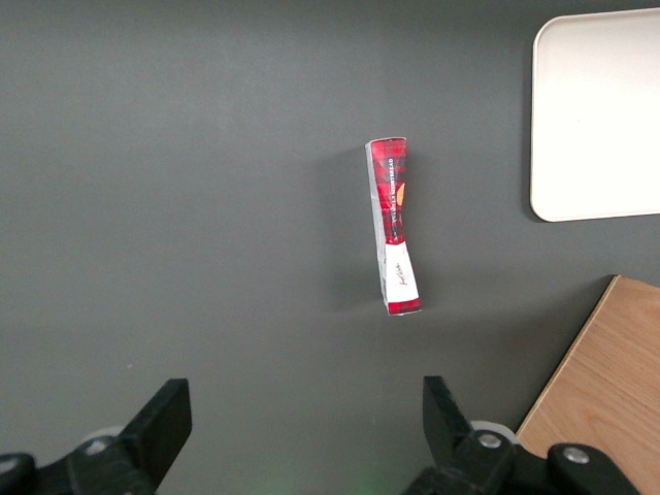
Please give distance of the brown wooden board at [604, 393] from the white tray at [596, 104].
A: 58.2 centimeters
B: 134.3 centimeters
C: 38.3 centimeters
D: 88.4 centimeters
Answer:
C
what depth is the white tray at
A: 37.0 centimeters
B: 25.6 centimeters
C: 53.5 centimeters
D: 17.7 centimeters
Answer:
C
